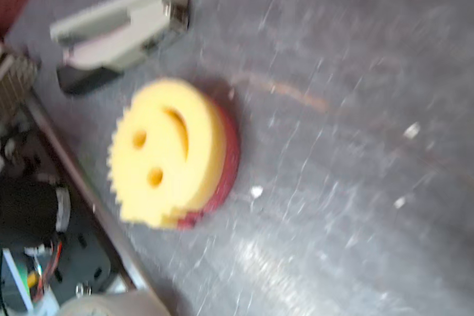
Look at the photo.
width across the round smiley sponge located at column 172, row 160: 10.4 centimetres.
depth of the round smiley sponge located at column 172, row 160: 25.6 centimetres.
